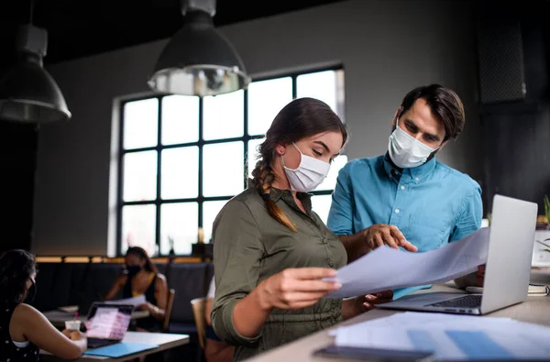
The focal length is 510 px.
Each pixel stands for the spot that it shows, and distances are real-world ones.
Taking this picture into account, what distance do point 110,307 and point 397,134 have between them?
1953 millimetres

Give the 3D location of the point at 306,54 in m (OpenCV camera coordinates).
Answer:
(0.36, -1.44, 5.78)

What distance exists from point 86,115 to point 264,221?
6.53 m

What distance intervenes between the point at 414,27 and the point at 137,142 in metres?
3.79

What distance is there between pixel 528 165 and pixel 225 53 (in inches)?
109

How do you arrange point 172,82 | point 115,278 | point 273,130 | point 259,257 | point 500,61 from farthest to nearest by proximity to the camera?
point 115,278 > point 500,61 > point 172,82 > point 273,130 > point 259,257

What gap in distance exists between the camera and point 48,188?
7.18 meters

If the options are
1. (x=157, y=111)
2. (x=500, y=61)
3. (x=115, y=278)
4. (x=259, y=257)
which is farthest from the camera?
(x=157, y=111)

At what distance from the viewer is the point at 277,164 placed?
1345 millimetres

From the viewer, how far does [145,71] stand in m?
6.70

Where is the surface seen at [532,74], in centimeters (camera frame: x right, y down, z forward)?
(217, -90, 430)

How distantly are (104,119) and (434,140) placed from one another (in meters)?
5.95

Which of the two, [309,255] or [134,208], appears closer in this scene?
[309,255]

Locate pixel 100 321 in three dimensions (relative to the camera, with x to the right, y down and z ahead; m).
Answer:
(-0.97, 0.78, 2.82)

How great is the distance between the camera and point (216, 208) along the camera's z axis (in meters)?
6.18

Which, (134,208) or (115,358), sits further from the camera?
(134,208)

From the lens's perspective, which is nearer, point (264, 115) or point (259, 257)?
point (259, 257)

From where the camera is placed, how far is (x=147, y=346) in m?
2.63

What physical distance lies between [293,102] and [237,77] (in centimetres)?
195

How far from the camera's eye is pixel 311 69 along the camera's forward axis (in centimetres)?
588

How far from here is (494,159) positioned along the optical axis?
425 centimetres

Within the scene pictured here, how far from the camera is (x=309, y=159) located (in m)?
1.30

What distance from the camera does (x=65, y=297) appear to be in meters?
6.06
